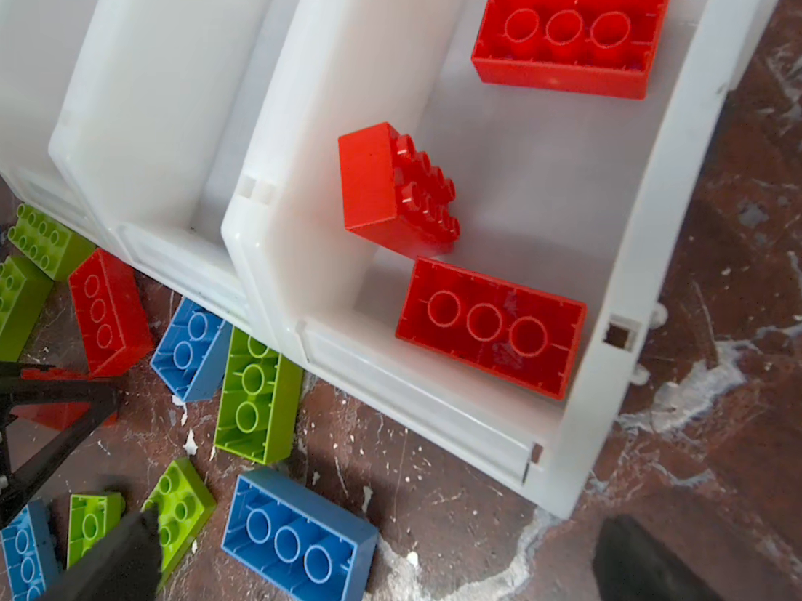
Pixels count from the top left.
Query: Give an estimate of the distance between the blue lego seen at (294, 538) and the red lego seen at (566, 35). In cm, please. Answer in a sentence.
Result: The 3D distance between the blue lego seen at (294, 538) and the red lego seen at (566, 35) comes to 22.3 centimeters.
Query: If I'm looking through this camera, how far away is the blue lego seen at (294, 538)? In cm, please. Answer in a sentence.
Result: The blue lego seen at (294, 538) has a depth from the camera of 21.3 centimeters.
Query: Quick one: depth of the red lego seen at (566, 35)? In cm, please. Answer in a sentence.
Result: Looking through the camera, the red lego seen at (566, 35) is about 18.8 centimeters away.
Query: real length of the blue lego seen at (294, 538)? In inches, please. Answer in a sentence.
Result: Measured end to end, the blue lego seen at (294, 538) is approximately 2.7 inches.
